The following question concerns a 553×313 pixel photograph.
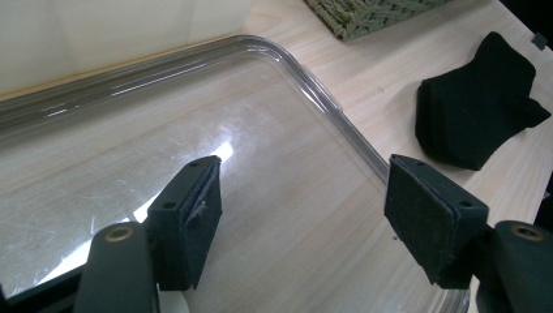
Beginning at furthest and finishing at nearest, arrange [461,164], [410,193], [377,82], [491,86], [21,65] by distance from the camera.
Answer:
[491,86] > [377,82] > [461,164] > [21,65] > [410,193]

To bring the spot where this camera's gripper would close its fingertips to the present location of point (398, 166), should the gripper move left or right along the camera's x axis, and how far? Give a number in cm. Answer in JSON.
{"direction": "right", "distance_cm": 3.0}

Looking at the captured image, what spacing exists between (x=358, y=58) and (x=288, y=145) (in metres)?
0.113

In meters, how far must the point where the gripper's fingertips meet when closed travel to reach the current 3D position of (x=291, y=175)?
0.040

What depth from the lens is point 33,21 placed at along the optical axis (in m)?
0.097

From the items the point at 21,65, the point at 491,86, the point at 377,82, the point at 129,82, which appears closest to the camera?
the point at 21,65

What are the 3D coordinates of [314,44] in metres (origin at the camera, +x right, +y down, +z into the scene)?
(0.029, -0.084, 0.213)

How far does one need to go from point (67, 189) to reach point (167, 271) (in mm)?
73

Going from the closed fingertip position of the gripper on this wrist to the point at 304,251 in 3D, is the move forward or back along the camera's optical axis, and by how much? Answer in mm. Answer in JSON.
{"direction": "forward", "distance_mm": 23}

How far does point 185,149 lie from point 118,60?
0.180ft

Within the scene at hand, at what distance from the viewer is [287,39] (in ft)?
0.669

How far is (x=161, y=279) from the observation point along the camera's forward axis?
6.8cm

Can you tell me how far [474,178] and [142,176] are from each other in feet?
0.748

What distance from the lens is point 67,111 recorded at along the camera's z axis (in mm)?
124

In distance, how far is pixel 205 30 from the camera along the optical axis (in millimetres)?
160

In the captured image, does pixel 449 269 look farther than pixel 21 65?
No

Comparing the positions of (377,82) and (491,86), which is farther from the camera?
(491,86)

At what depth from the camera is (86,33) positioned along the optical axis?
0.373ft

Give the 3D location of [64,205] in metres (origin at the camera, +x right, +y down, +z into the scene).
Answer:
(-0.082, 0.019, 0.109)

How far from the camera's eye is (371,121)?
0.198 m

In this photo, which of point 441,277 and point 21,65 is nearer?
point 441,277

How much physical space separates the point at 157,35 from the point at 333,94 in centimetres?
11.4

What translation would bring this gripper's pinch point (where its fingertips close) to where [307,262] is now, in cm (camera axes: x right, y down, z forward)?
(0.5, 4.3, 2.1)

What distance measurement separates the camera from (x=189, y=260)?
6.9 centimetres

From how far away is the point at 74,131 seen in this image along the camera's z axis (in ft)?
0.399

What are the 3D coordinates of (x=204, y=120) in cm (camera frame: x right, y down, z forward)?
(-3.8, -1.9, 14.8)

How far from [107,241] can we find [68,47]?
0.312 feet
